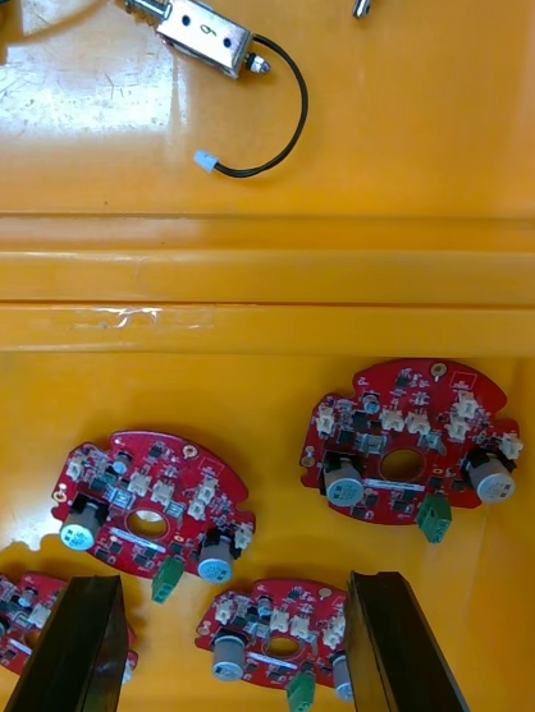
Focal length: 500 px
**Question:** Estimate the true distance between point (85,404) and point (284,65).
**Answer:** 15.8 cm or so.

**Question:** If I'm looking through this camera, how far away is point (251,678)?
**Answer:** That's 27.5 cm.

**Question:** How far does point (305,363) lie from the point of view of this shot?
**Answer:** Approximately 21.7 cm.

**Question:** Guess how far point (431,72) is from the lens.
**Answer:** 18.3 cm or so.

**Question:** From where the camera stands, is point (284,65) or point (85,404) closer?
**Answer:** Point (284,65).

